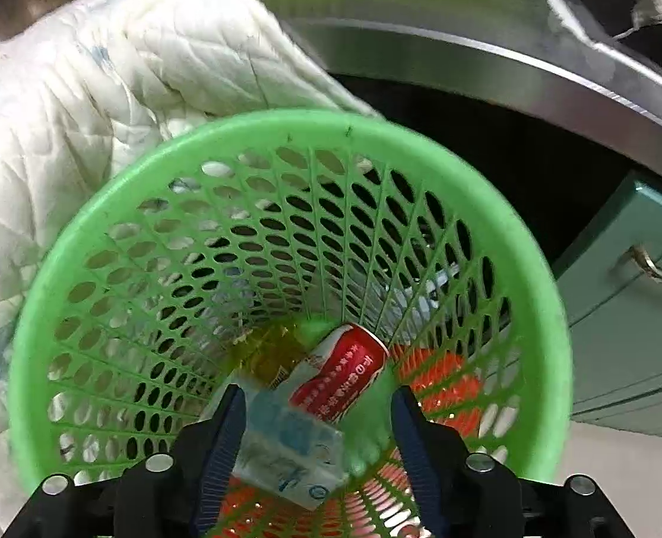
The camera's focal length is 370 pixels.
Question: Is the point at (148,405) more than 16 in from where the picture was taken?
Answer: No

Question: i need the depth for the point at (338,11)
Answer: 6.1 in

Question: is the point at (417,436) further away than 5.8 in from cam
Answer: No

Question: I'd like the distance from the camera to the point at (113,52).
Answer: 6.2 in

